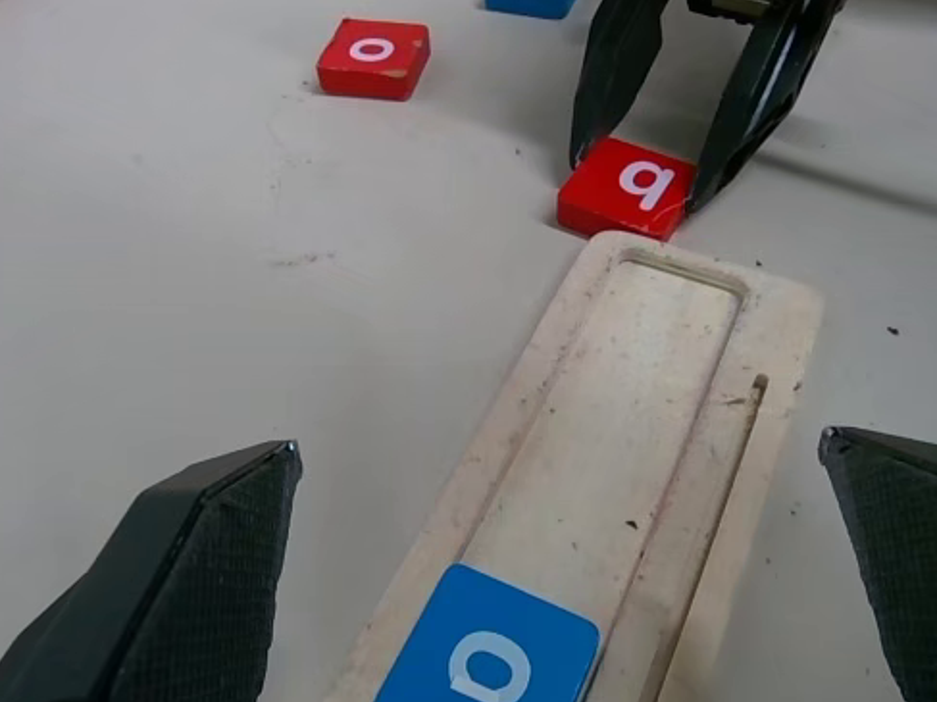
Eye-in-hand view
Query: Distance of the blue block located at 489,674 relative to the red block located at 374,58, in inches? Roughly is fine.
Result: My estimate is 8 in.
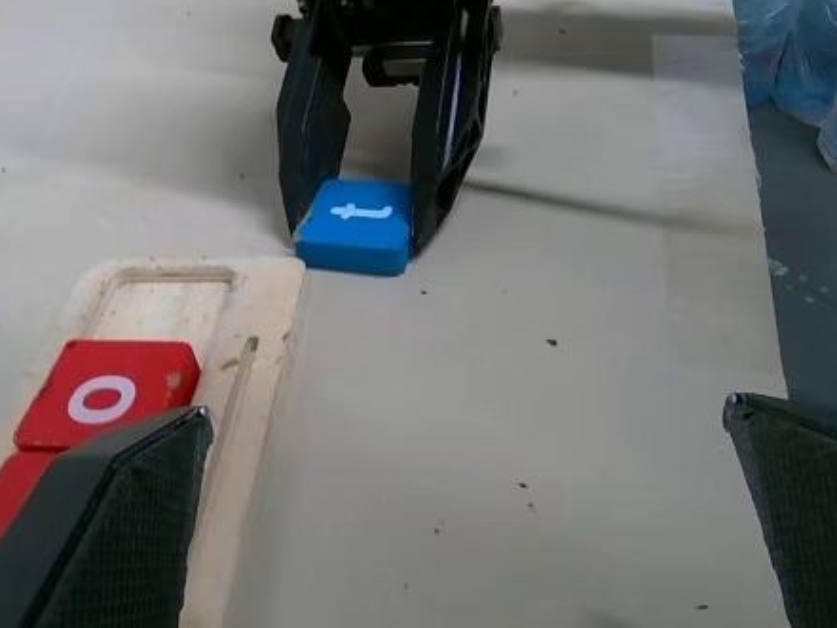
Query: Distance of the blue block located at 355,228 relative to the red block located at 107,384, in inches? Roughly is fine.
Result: My estimate is 3 in.
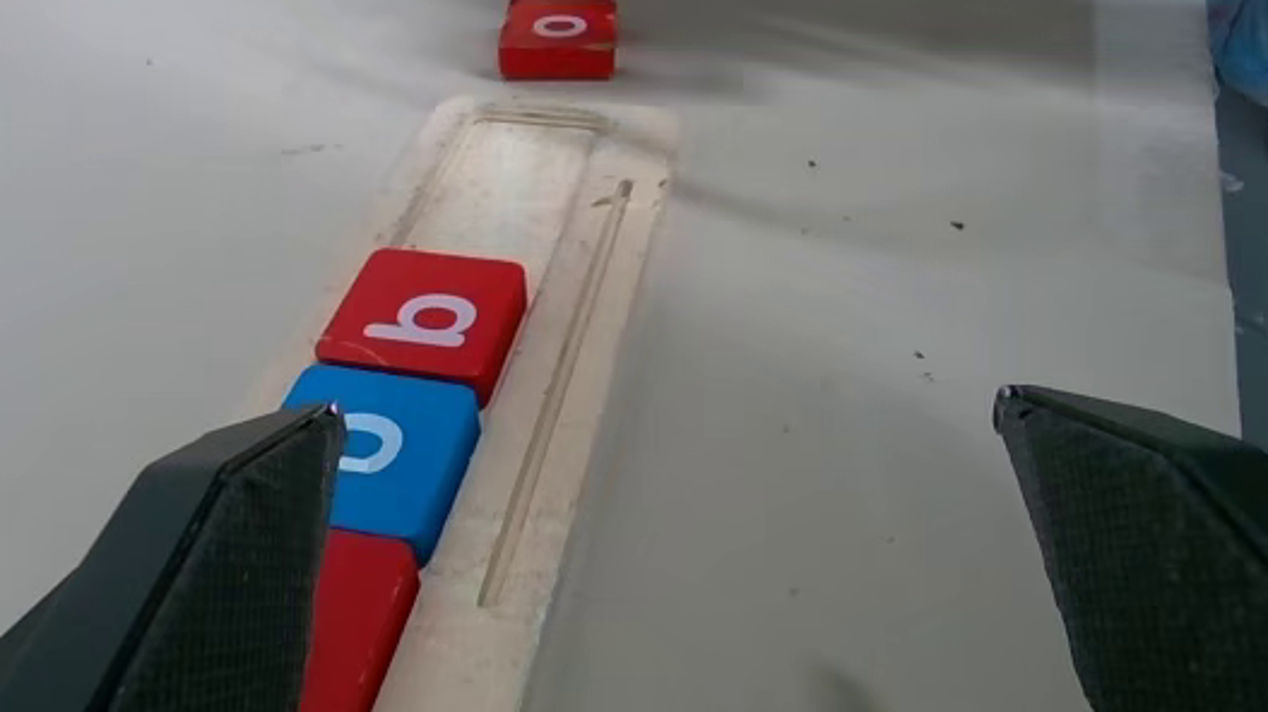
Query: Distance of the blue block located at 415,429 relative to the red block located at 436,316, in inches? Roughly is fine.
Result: My estimate is 1 in.
